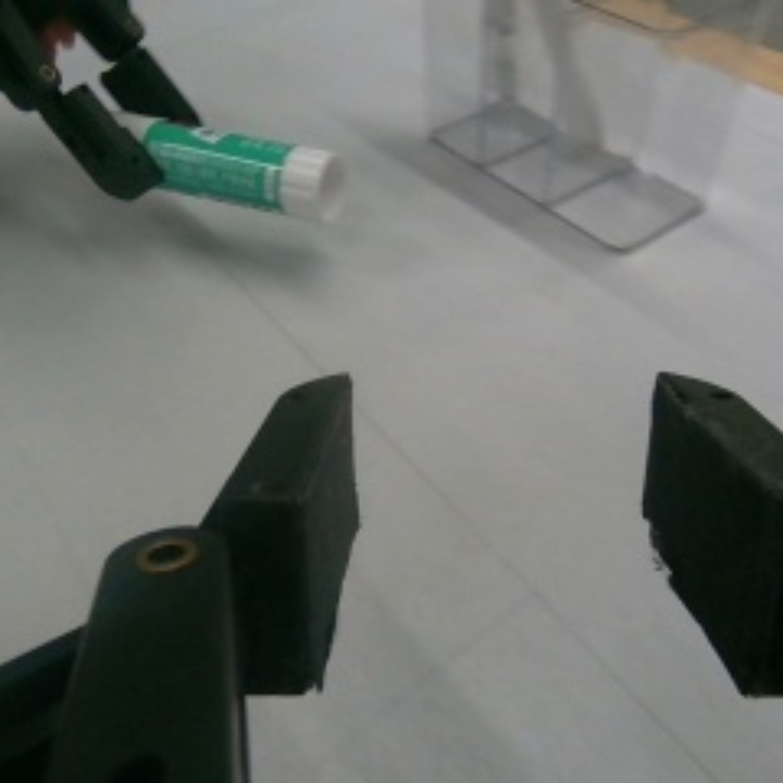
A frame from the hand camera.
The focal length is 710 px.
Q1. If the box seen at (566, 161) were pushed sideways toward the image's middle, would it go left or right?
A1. left

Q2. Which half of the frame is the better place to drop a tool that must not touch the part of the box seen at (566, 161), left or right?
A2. left

